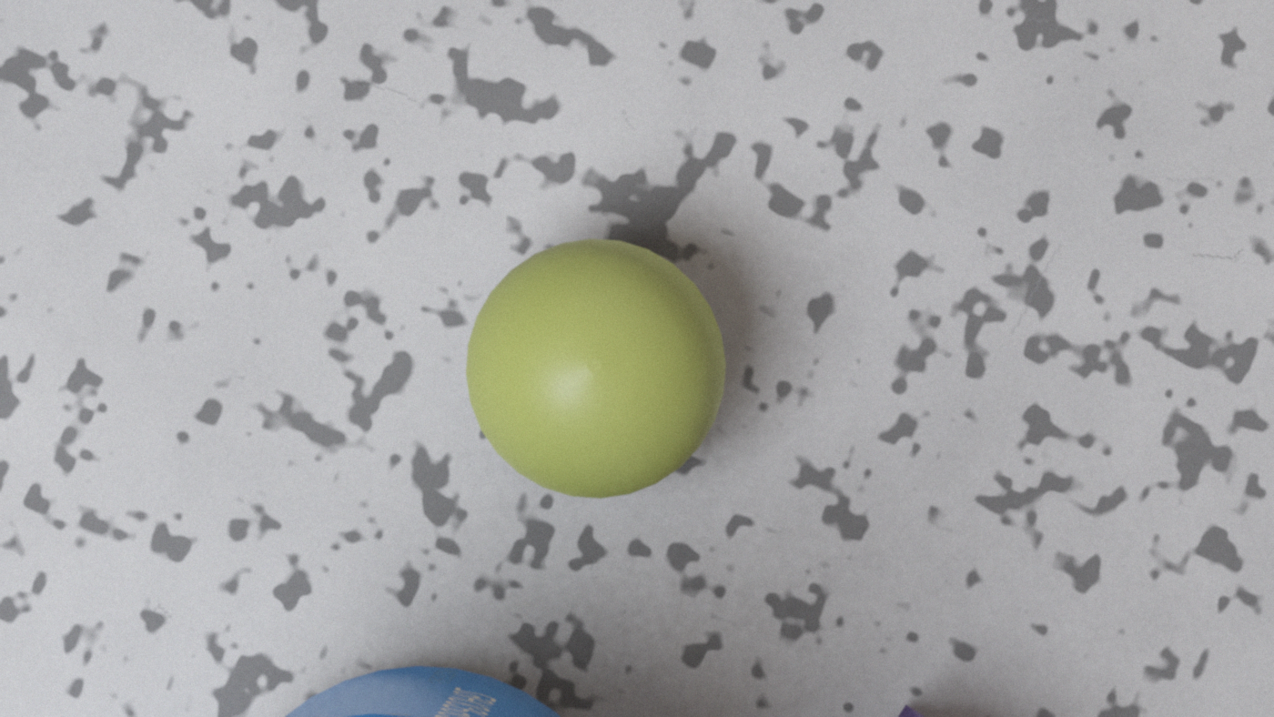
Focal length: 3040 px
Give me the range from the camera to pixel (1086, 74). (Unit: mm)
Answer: 513 millimetres.
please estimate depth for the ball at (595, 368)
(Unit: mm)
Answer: 470 millimetres.
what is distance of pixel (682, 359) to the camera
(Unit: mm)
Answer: 475 millimetres.
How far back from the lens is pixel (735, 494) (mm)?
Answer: 512 millimetres.
